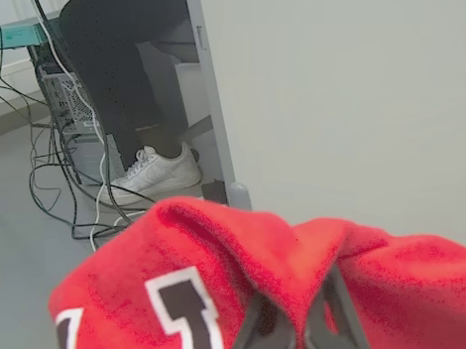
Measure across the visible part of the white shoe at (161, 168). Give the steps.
Real size ≈ 25.9 cm
Edges: (111, 183), (194, 159)
Size in pixels = √((194 - 111)² + (183 - 159)²) = 86 px
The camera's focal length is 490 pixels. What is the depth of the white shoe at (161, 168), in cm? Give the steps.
Depth = focal length × real size / size in pixels = 490 × 25.9 / 86 = 147.6 cm
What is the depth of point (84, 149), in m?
1.424
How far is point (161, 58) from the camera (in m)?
1.394
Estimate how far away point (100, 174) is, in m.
1.453
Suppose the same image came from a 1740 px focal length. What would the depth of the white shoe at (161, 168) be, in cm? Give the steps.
Depth = focal length × real size / size in pixels = 1740 × 25.9 / 86 = 524.0 cm
